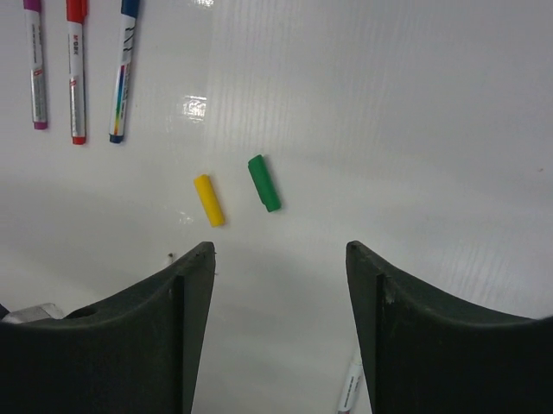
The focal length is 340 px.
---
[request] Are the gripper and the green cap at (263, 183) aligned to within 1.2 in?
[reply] No.
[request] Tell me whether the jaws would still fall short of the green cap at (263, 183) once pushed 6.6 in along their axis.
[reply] No.
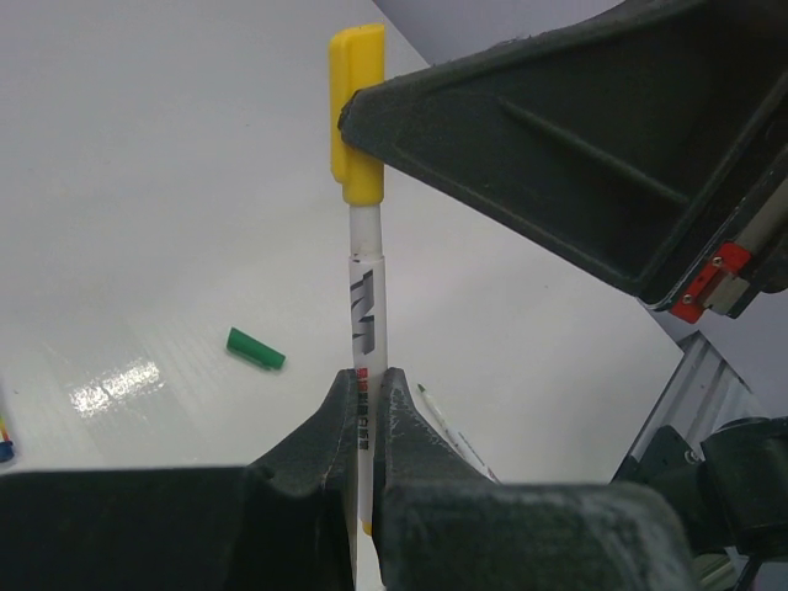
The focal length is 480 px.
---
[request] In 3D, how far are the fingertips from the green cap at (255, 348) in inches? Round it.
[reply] 8 in.
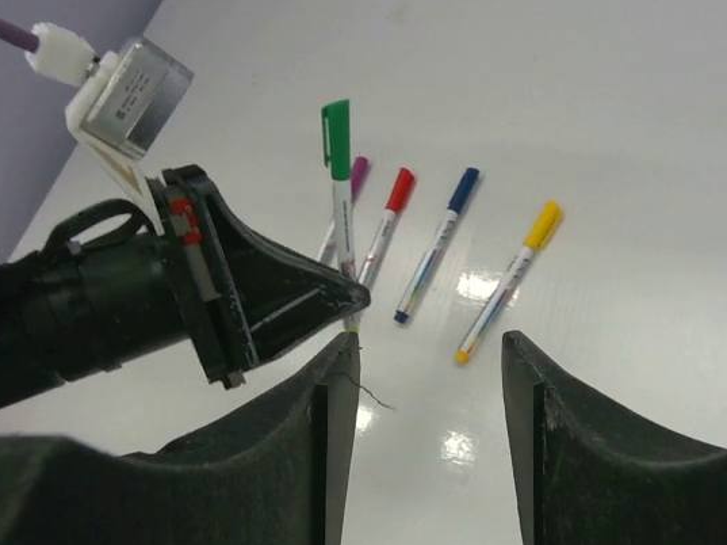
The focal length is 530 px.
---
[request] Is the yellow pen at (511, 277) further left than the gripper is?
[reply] No.
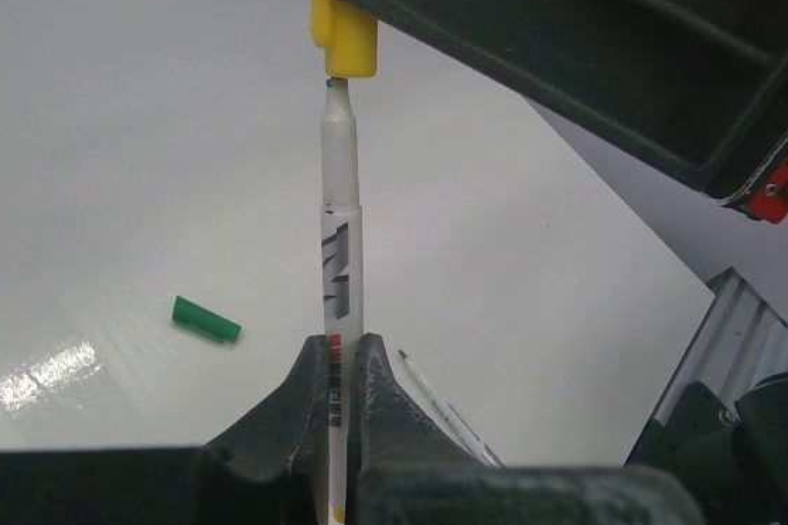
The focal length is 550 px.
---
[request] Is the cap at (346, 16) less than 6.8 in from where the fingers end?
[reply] Yes.
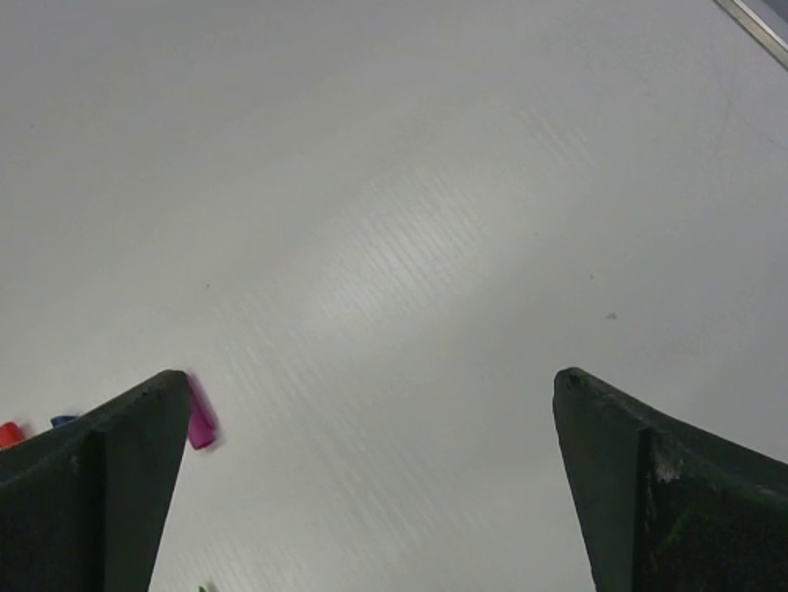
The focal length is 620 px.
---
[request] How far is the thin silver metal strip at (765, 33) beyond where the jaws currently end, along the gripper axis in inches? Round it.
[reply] 8 in.
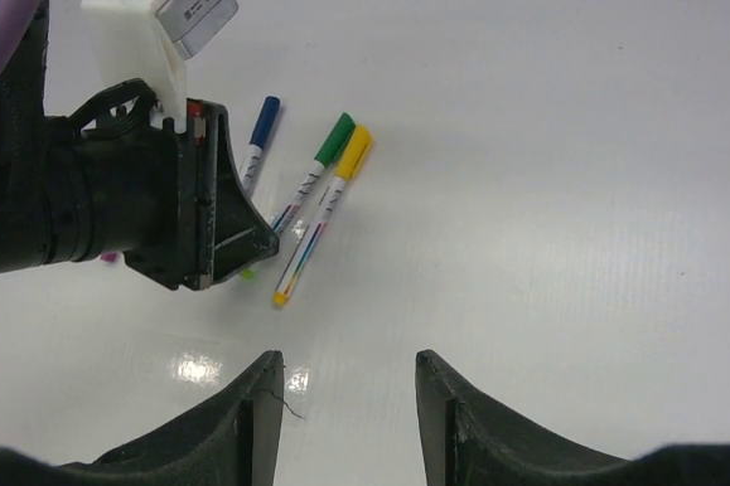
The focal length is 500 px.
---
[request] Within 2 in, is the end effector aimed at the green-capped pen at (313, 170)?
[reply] No.
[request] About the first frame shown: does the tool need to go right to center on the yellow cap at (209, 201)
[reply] No.
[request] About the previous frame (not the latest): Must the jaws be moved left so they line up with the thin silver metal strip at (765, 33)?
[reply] No.
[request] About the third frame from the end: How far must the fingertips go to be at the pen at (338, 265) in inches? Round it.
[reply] 1 in.
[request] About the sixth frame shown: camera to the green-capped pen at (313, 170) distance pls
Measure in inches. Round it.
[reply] 14 in.
